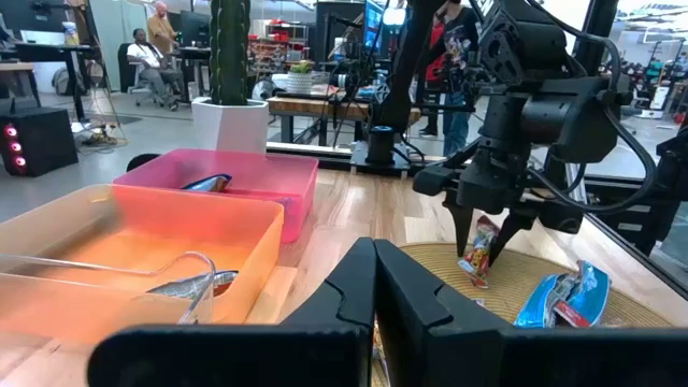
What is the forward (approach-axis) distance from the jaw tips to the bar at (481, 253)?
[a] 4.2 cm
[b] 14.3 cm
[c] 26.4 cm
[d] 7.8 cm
c
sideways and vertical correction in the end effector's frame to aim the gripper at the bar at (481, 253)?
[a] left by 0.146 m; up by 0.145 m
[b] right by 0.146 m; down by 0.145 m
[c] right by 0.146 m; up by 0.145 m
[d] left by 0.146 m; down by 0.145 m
b
